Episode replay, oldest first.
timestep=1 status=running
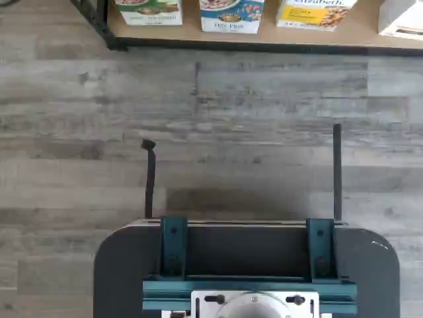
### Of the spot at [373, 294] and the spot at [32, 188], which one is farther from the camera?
The spot at [32, 188], I'd say.

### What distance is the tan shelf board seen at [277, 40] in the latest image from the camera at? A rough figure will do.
It's 92 cm away.

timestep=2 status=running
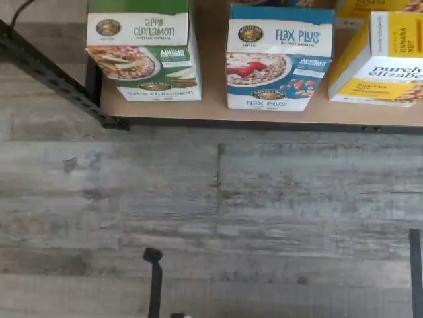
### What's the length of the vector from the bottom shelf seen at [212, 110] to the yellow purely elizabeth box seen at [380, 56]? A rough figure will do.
Approximately 28 cm.

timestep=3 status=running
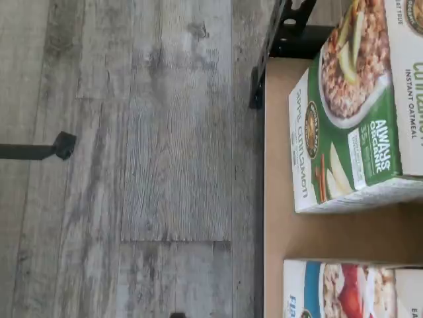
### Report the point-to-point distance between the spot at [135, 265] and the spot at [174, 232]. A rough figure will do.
My estimate is 6 cm.

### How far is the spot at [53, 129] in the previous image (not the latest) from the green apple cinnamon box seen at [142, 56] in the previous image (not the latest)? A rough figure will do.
I'd say 36 cm.

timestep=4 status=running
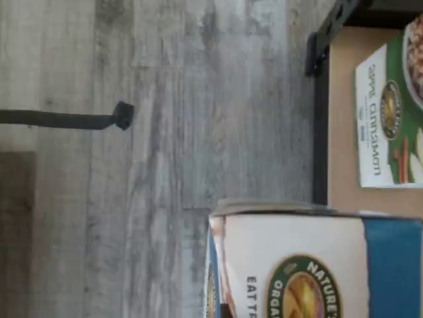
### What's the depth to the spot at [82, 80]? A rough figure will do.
Estimated at 51 cm.

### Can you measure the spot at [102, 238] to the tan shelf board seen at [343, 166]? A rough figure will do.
About 29 cm.

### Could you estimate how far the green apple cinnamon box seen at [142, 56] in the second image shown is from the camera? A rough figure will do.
I'd estimate 49 cm.

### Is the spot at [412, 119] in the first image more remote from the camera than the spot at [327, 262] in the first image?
yes

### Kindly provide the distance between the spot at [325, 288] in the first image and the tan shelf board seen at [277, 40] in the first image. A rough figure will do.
Looks like 60 cm.

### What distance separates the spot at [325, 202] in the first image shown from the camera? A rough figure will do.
It's roughly 98 cm from the lens.

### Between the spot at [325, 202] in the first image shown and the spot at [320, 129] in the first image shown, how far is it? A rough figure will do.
Roughly 18 cm in a straight line.

